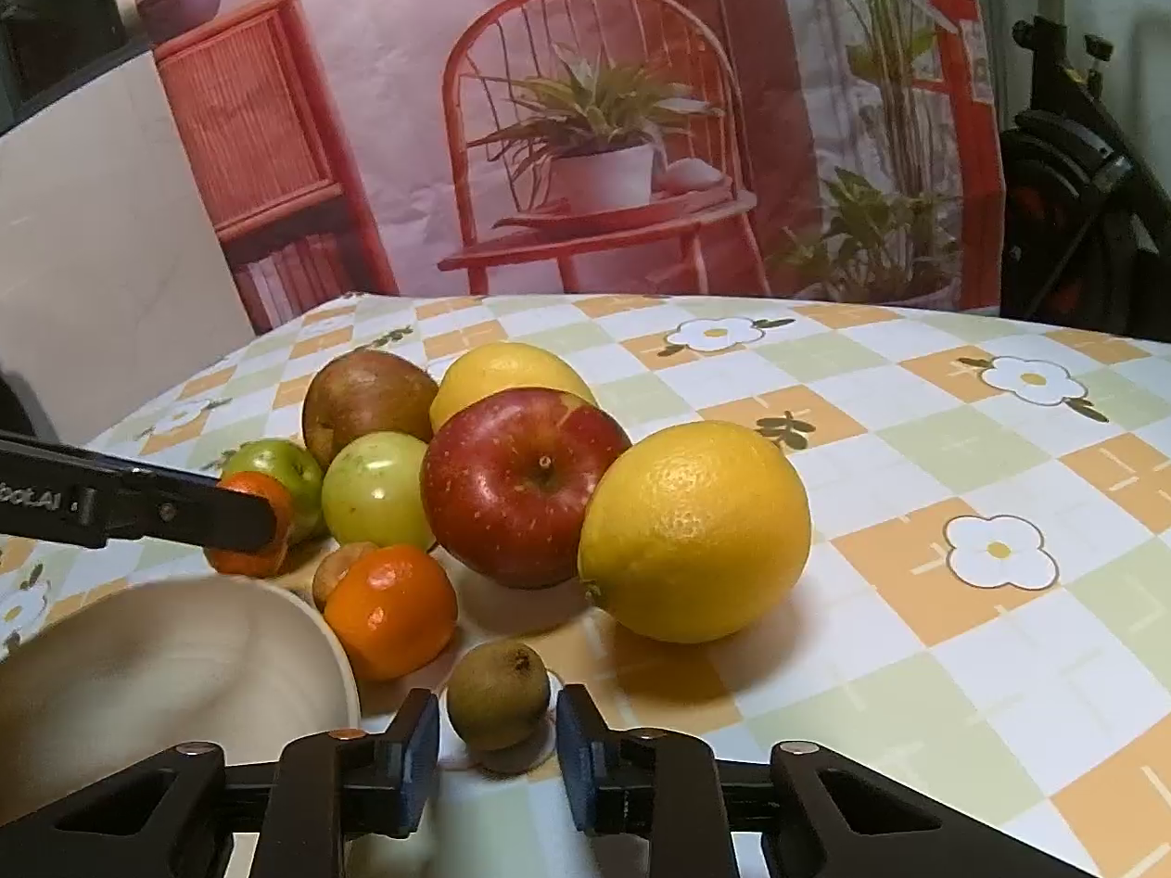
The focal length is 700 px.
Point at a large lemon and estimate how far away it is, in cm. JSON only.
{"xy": [693, 542], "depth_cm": 15.5}
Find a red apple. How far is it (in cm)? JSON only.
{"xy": [514, 467], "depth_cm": 19.7}
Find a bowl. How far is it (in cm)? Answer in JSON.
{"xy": [235, 664], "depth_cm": 21.4}
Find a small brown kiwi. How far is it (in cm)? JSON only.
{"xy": [498, 685], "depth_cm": 14.0}
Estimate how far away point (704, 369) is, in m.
0.33
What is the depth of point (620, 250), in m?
0.89
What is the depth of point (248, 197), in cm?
79.1
